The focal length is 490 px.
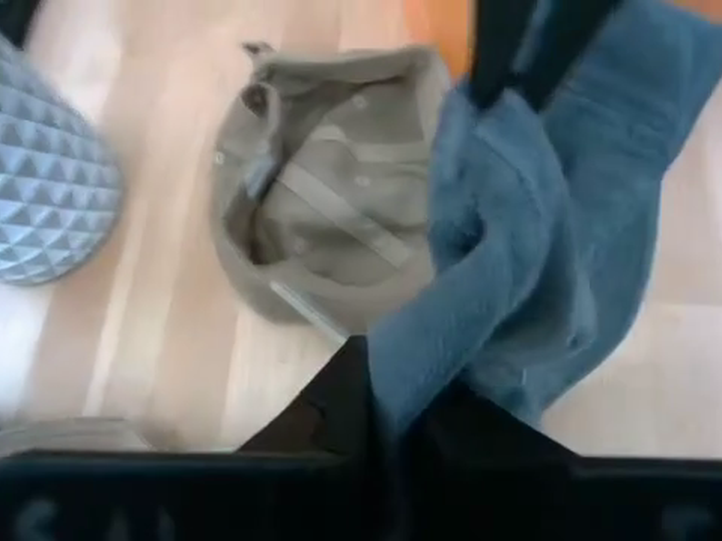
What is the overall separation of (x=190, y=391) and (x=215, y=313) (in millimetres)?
51

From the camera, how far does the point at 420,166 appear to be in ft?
1.025

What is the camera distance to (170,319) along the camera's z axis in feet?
1.020

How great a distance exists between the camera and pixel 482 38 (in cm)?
7.1

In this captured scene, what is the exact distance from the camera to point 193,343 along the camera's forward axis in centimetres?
30.3

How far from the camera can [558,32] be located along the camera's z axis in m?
0.070

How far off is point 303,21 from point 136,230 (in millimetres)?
215

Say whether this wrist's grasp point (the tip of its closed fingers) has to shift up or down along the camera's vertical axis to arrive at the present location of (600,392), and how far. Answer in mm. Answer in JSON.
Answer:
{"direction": "down", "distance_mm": 45}

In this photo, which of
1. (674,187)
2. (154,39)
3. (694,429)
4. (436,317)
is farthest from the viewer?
(154,39)

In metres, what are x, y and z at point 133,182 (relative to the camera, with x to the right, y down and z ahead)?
(-0.172, -0.066, 0.355)

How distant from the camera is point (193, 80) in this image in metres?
0.385

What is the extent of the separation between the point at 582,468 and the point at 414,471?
0.043 meters

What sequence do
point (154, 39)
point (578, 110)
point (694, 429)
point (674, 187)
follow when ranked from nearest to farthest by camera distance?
point (578, 110) < point (694, 429) < point (674, 187) < point (154, 39)

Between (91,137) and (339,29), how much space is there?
0.674ft

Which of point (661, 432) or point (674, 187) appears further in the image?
point (674, 187)

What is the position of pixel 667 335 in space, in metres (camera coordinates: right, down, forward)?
(0.166, 0.036, 0.273)

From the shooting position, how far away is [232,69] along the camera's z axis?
384 millimetres

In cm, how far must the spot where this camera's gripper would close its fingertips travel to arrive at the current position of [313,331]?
19.1

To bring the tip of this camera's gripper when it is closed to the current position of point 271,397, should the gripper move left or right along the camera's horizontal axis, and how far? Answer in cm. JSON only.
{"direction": "left", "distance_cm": 5.6}

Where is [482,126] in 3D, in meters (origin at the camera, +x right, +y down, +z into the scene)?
(0.019, -0.023, 0.078)

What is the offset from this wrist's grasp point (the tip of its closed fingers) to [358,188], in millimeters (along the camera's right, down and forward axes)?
(-5, -72, 200)

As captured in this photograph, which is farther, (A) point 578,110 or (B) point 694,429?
(B) point 694,429

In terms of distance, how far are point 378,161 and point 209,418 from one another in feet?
0.628

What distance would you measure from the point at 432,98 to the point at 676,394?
0.219 metres

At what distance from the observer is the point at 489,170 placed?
0.080 m

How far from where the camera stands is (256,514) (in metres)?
0.034
